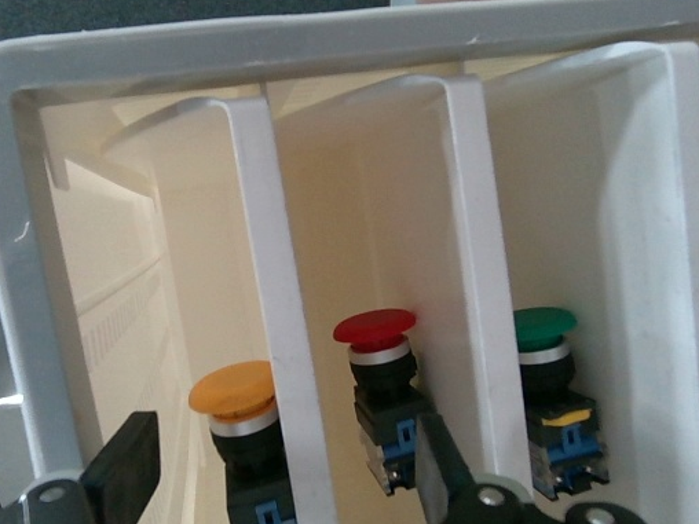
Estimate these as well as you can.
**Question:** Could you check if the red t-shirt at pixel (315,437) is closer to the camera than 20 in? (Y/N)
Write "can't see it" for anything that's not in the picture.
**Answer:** can't see it

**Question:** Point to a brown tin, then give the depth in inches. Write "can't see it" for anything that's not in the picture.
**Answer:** can't see it

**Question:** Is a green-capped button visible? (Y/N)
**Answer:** Y

